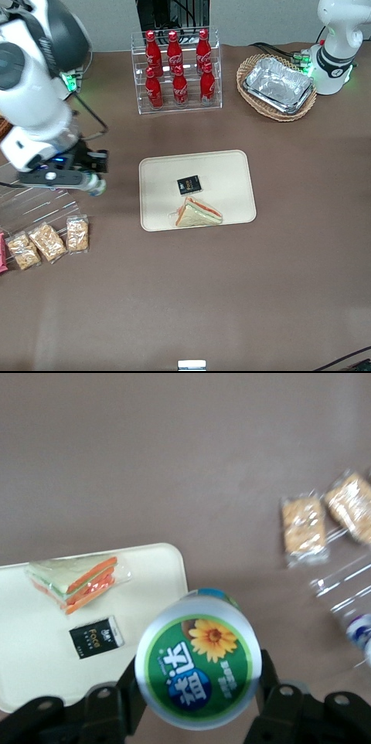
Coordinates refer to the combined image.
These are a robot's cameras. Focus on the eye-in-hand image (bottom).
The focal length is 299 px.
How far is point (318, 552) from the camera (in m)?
0.458
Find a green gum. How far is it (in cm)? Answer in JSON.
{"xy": [199, 660], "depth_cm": 12.8}
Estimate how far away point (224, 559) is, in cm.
51.1
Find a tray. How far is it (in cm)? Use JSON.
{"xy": [19, 628], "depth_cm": 52.4}
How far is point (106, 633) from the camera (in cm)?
49.7
